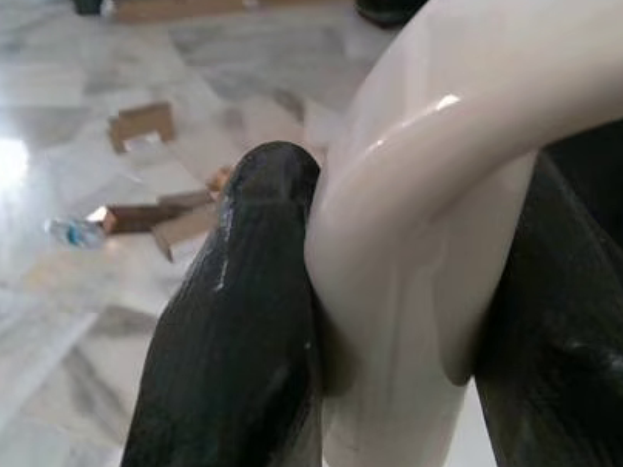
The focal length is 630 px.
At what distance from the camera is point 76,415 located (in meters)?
0.986

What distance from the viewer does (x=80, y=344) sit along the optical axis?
43.08 inches

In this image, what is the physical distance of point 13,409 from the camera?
3.282ft

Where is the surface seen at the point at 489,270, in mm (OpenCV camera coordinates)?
(19, 4, 67)

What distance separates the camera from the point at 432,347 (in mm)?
71

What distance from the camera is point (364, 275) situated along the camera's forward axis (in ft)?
0.213

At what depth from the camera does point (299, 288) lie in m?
0.069

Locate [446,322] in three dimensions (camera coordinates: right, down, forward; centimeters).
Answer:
(1.5, 1.0, 6.9)

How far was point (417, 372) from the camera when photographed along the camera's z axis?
75mm

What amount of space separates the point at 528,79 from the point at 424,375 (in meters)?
0.041

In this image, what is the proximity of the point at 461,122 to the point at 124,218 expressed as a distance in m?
1.299

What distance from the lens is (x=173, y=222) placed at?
1.287 meters

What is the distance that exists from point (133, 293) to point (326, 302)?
117.5cm

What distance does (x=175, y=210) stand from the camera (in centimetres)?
133.5

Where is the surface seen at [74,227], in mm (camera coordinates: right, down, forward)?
(-493, -15, 1295)
